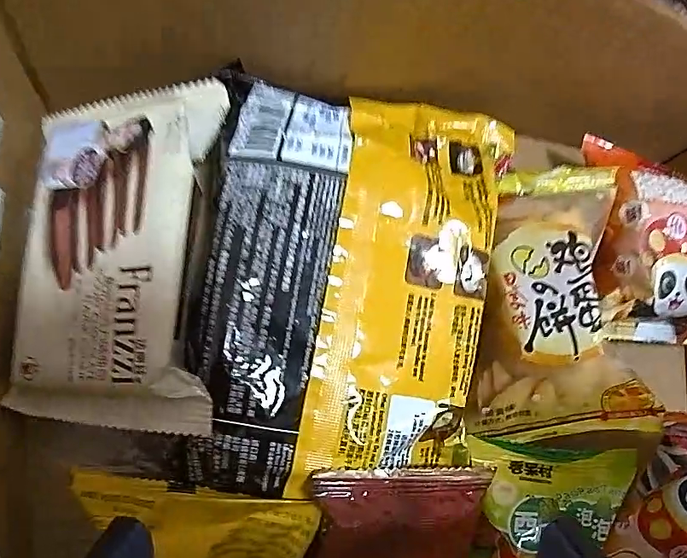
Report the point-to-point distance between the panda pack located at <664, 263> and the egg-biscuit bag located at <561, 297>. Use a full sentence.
The distance separating the panda pack located at <664, 263> and the egg-biscuit bag located at <561, 297> is roughly 2.5 inches.

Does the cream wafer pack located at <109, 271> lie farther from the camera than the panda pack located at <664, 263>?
no

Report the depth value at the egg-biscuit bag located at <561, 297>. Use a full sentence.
The distance from the camera to the egg-biscuit bag located at <561, 297> comes out to 6.8 inches.

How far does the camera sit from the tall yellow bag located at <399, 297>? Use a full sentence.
Seen from the camera, the tall yellow bag located at <399, 297> lies at a depth of 6.3 inches.

